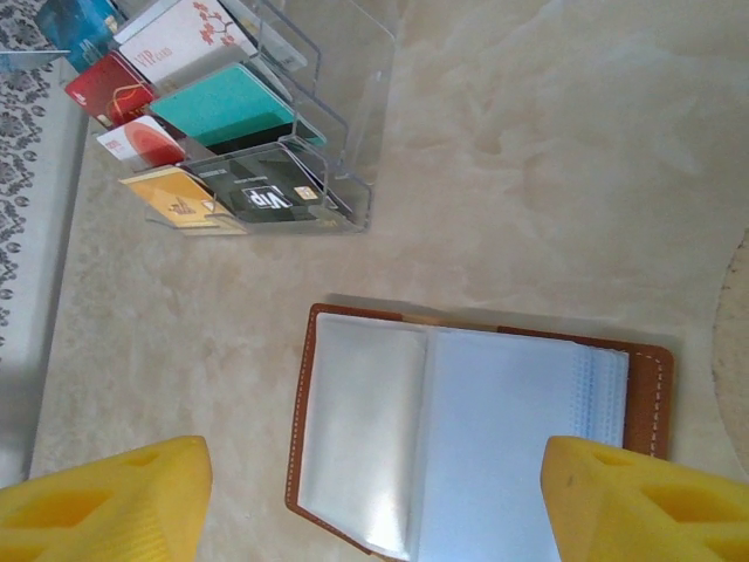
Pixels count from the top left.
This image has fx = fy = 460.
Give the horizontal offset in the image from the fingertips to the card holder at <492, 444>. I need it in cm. Best guess: 4.1 centimeters to the right.
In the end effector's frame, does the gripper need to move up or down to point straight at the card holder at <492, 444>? Go down.
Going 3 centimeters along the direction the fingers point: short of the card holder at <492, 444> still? yes
